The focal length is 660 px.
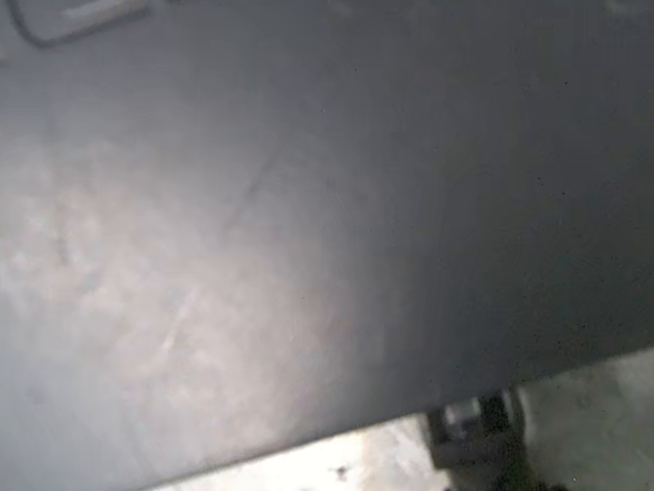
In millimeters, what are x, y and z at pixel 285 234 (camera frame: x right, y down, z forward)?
(-3, -1, 72)

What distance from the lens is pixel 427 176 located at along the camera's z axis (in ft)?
0.219

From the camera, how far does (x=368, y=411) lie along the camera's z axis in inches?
2.90

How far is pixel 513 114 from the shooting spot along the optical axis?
0.063 m

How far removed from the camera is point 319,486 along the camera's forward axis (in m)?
0.107

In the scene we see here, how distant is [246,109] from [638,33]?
40 millimetres

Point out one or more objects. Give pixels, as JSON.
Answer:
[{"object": "plug", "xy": [473, 426]}]

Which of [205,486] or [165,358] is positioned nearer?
[165,358]

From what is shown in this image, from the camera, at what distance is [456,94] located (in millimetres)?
64

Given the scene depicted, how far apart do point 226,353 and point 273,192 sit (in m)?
0.017

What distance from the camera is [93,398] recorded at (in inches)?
3.27

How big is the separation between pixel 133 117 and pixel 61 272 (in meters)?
0.018

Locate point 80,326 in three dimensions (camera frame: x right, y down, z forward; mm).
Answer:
(-25, 7, 81)

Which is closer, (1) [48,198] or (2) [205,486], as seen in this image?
(1) [48,198]

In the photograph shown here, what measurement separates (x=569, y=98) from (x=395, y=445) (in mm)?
59

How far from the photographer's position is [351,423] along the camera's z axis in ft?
0.245

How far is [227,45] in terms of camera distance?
2.71 inches
